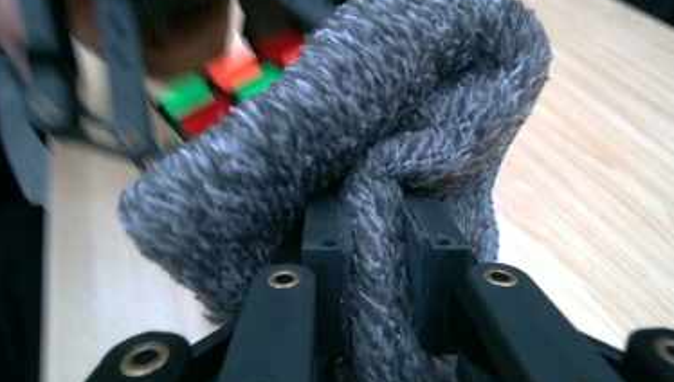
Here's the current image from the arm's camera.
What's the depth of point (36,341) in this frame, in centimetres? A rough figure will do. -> Maybe 24 centimetres.
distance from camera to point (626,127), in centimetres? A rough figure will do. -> The camera is 31 centimetres from point (626,127).
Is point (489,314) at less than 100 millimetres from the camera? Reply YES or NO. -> YES
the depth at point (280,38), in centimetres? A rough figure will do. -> 14 centimetres or so.
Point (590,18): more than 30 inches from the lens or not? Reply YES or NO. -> NO
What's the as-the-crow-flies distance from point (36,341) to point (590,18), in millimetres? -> About 576 millimetres apart.
